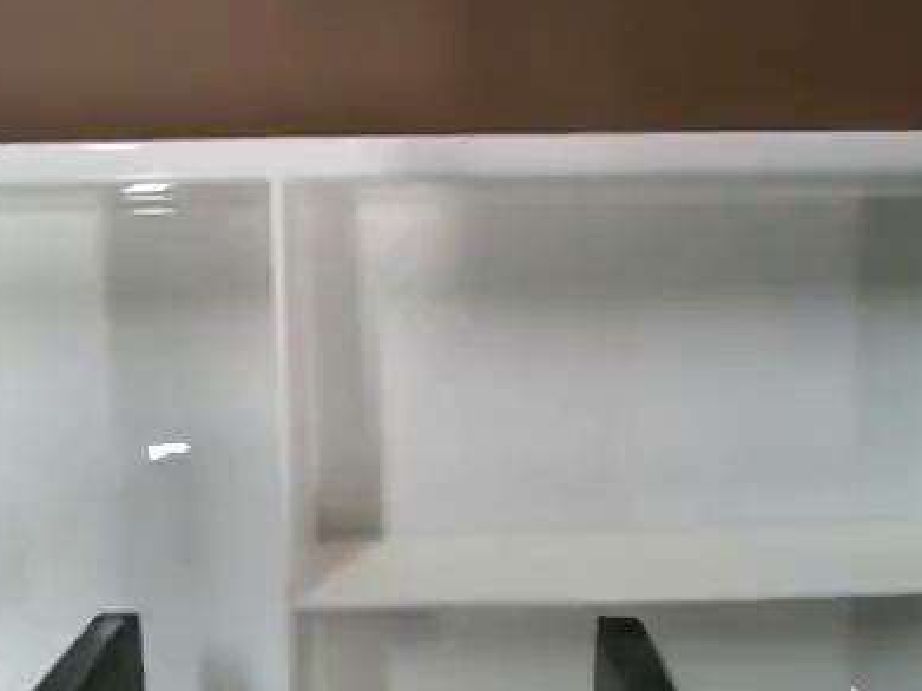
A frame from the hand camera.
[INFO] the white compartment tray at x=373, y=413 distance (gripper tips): 4.1 centimetres
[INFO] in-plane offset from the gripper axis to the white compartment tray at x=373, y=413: 0.1 centimetres left; 3.5 centimetres up
